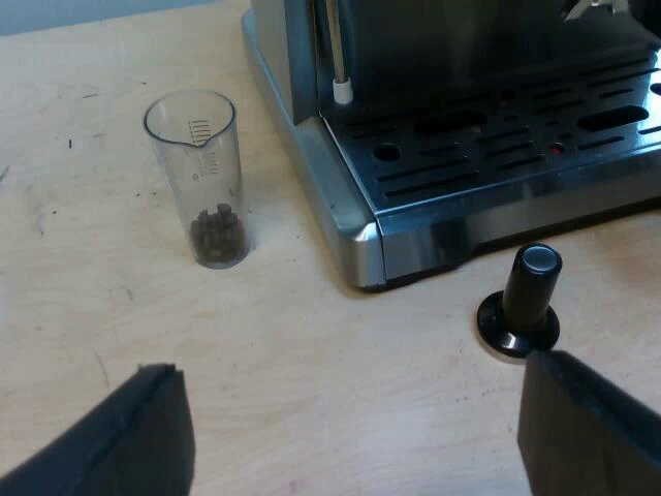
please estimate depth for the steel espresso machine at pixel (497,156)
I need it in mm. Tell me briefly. Depth: 419 mm.
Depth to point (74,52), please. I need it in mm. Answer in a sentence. The depth is 611 mm.
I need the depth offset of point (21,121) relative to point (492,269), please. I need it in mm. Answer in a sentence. Point (21,121) sits 111 mm further back.
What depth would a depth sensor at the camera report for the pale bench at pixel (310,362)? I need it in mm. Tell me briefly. Somewhere near 380 mm.
